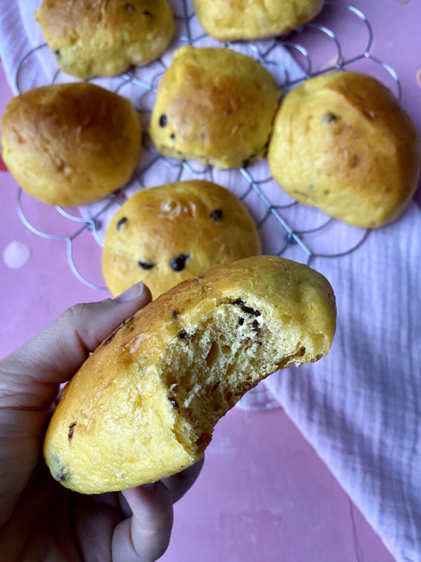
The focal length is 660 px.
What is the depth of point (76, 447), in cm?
19.8
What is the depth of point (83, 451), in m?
0.196
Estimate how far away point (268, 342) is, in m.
0.187
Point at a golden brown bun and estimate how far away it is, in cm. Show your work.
Pixel: (185, 371)
Endpoints: (50, 470), (316, 272)
Size in pixels = sqrt((316 - 50)^2 + (470 - 272)^2) = 332 px
Physical size ≈ 9.2 cm
Distance = focal length * physical size / size in pixels = 660 * 9.2 / 332 = 18.3 cm
